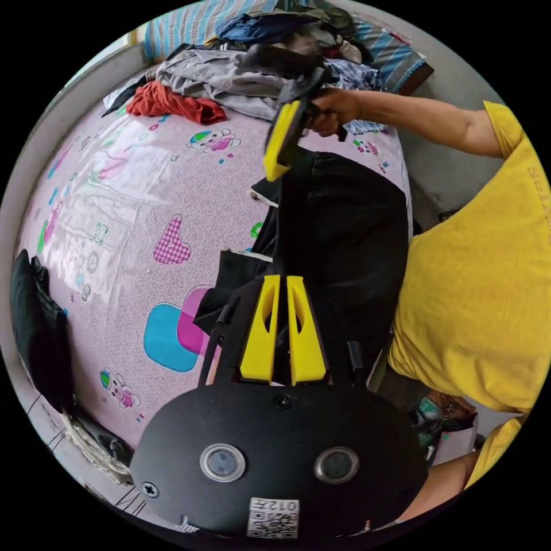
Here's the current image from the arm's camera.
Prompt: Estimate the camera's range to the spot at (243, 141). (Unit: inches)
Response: 15.5 inches

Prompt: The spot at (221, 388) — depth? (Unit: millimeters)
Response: 51 millimeters

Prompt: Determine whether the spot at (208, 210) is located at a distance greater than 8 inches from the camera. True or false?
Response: true

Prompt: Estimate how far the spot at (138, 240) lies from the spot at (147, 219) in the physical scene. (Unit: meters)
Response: 0.059 meters

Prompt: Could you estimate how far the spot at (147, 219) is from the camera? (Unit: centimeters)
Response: 32.5 centimeters

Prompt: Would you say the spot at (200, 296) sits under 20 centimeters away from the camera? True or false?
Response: false

